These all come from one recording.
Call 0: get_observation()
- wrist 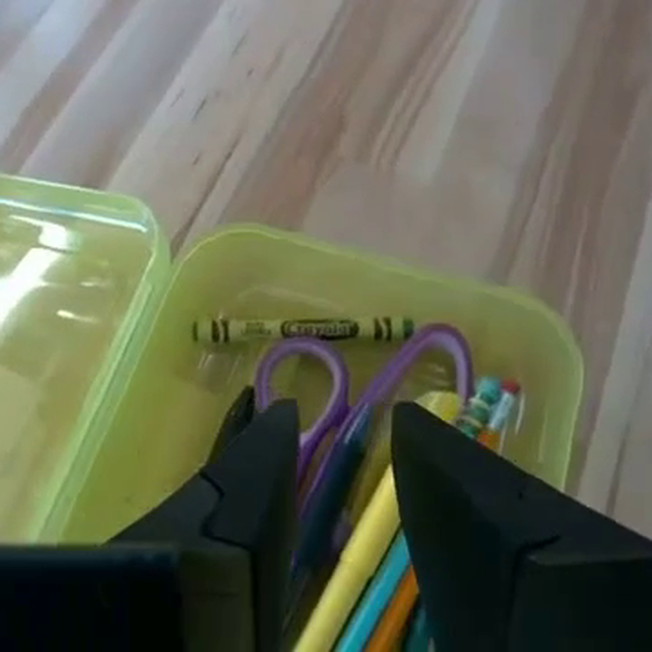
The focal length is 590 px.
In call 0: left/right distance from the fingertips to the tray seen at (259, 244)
The lateral move that lines the hand up with the tray seen at (259, 244) is 2.6 centimeters left.
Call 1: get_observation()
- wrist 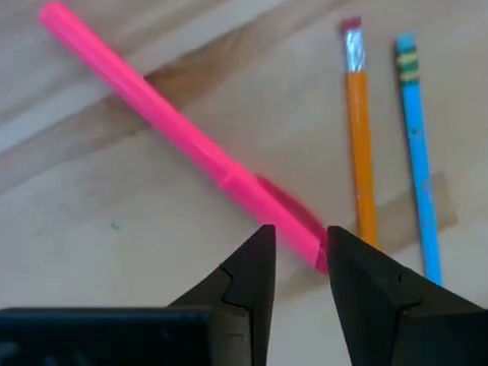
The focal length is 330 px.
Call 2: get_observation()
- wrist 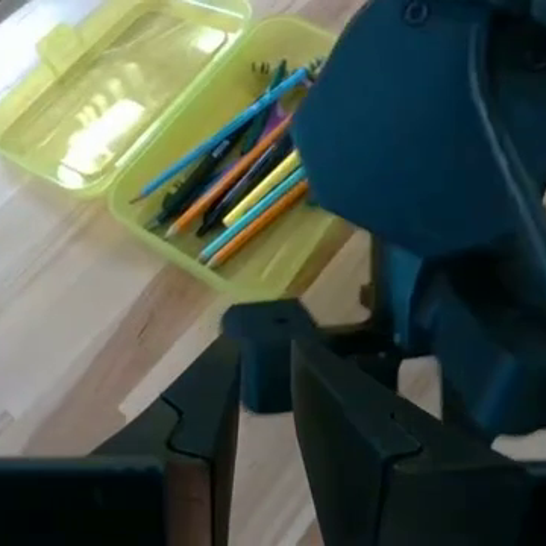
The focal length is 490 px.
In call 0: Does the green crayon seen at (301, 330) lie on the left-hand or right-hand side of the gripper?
To line up with the green crayon seen at (301, 330), the gripper must shift left.
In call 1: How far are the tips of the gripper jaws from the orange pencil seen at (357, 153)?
Distance from the fingertips to the orange pencil seen at (357, 153): 5.0 centimeters.
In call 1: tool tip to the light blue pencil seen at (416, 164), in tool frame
I can touch the light blue pencil seen at (416, 164) with my fingertips by moving 5.2 centimeters right, 1.5 centimeters up and 4.4 centimeters forward.
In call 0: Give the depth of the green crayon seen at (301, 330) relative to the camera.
In camera coordinates, the green crayon seen at (301, 330) has a depth of 21.7 centimeters.
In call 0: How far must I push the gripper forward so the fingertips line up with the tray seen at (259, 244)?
The forward offset of the tray seen at (259, 244) from the gripper's fingertips along the tool axis is 11.5 centimeters.
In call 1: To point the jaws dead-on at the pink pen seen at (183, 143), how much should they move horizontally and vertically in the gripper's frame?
Aiming the tool tip at the pink pen seen at (183, 143) without moving forward requires 4.3 centimeters left and 3.0 centimeters up.
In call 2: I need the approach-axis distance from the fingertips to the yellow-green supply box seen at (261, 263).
Depth-wise, along the approach, the yellow-green supply box seen at (261, 263) lies in front of the fingers by 23.0 centimeters.
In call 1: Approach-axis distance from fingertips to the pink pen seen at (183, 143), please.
Moving straight along its axis, the tool tip reaches the level of the pink pen seen at (183, 143) after 1.7 centimeters.
